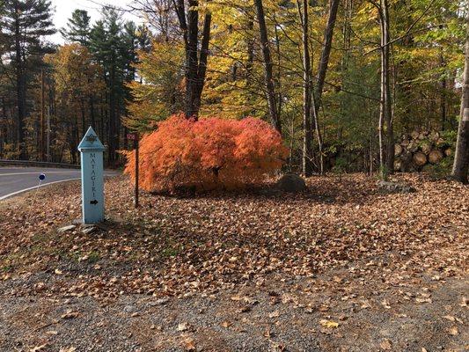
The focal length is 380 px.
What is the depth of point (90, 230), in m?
6.320
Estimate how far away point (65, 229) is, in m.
6.465
